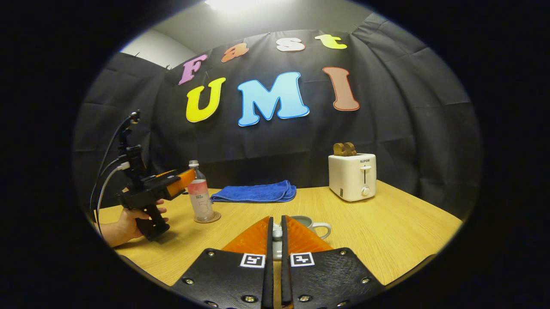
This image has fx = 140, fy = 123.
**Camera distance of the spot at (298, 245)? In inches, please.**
3.0 inches.

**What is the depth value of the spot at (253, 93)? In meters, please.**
Around 0.632 meters.

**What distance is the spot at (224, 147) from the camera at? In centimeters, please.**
Approximately 65.8 centimeters.

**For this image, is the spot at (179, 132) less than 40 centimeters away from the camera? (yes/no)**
No

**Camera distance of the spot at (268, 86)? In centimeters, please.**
Somewhere near 61.9 centimeters.

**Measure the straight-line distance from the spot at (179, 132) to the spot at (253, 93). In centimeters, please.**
Roughly 50.3 centimeters in a straight line.

